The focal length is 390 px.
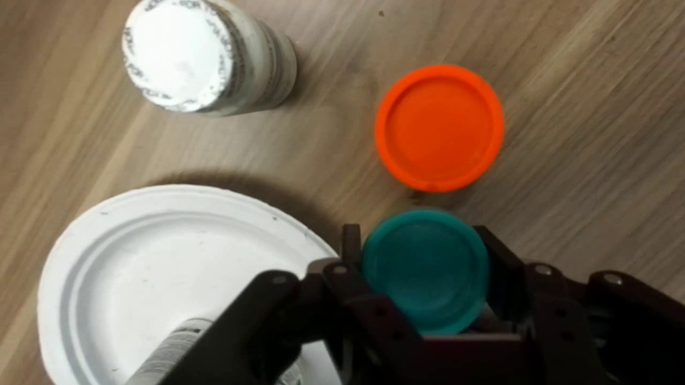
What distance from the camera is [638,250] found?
21.6 cm

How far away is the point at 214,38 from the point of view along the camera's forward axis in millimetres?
130

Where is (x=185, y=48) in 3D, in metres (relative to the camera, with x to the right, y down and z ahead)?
(-0.053, -0.049, 0.132)

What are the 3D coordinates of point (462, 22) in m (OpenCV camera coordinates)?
(0.059, -0.086, 0.195)

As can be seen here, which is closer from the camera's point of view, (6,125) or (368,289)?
(368,289)

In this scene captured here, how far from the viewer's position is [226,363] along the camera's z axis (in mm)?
85

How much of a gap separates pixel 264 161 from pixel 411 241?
0.11 m

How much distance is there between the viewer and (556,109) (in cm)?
20.1

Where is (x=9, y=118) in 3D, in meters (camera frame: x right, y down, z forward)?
(-0.202, -0.046, 0.238)

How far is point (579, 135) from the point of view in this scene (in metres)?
0.20

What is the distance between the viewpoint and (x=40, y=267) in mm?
264

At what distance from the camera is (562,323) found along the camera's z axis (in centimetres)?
9.2

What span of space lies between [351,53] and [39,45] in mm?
178

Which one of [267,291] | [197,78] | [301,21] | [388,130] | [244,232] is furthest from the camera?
[244,232]

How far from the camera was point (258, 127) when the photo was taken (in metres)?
0.22

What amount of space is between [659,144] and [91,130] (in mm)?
312

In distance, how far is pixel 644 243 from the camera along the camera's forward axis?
21.4 centimetres

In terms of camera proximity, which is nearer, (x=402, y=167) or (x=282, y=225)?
(x=402, y=167)

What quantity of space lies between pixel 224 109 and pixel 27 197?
0.19 metres

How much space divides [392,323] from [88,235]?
20.8 centimetres

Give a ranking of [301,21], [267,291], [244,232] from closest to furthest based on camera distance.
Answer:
[267,291] < [301,21] < [244,232]

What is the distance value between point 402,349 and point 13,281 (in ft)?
1.00

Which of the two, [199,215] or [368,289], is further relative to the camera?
[199,215]
